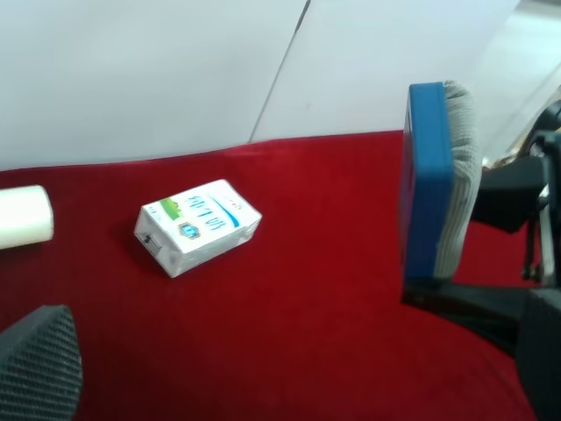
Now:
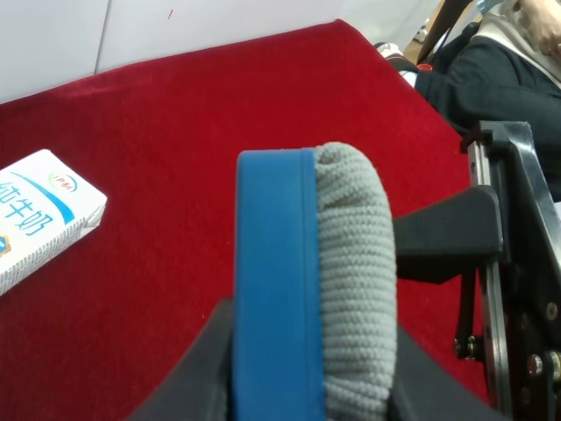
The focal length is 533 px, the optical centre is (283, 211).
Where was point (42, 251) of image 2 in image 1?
[217, 243]
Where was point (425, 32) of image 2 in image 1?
[515, 153]
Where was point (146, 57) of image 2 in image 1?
[286, 135]
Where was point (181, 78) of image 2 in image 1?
[310, 153]
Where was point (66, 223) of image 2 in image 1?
[234, 227]
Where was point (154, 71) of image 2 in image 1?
[291, 146]
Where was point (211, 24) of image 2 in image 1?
[336, 116]
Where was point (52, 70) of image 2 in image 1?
[224, 135]
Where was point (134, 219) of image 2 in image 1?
[272, 241]
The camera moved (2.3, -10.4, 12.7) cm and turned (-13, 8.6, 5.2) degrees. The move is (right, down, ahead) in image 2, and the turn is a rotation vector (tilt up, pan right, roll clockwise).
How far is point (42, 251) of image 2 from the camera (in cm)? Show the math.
Match in image 1: (217, 243)
Lens distortion: small
Without the rotation = (217, 243) rotated by (13, -8.6, -5.2) degrees = (130, 130)
Shift in y = 130 - 251 = -121 px
Pixels from centre = 130 - 211 = -81 px
Depth = (focal length * move down - pixels from centre * move ahead) / shift = (533 * (-10.4) - (-81) * 12.7) / (-121) = (-5543.2 - (-1028.7)) / (-121) = -4514.5 / (-121) = 37.3 cm
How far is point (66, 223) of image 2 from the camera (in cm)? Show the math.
Match in image 1: (234, 227)
Lens distortion: small
Without the rotation = (234, 227) rotated by (13, -8.6, -5.2) degrees = (146, 112)
Shift in y = 112 - 223 = -111 px
Pixels from centre = 112 - 211 = -99 px
Depth = (focal length * move down - pixels from centre * move ahead) / shift = (533 * (-10.4) - (-99) * 12.7) / (-111) = (-5543.2 - (-1257.3)) / (-111) = -4285.9 / (-111) = 38.6 cm
